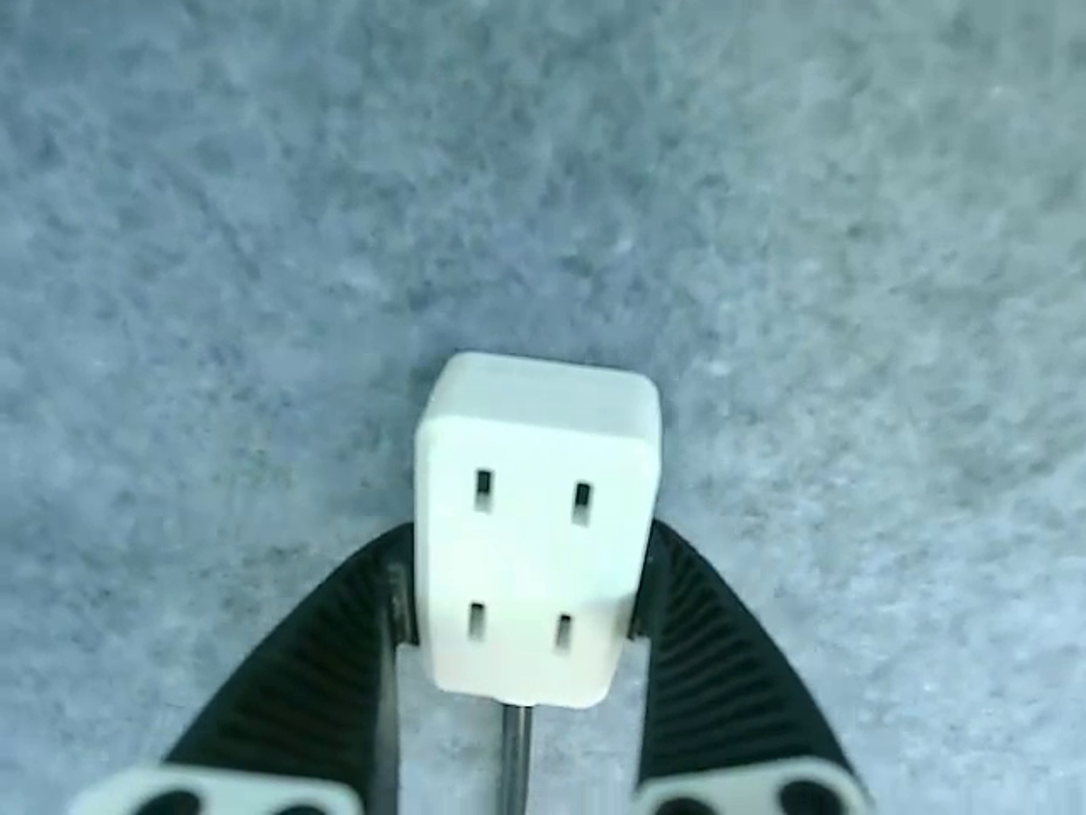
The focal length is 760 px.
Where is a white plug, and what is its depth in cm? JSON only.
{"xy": [537, 454], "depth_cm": 9.1}
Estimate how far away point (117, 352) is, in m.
0.107
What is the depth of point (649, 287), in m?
0.100
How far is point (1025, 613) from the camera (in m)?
0.125
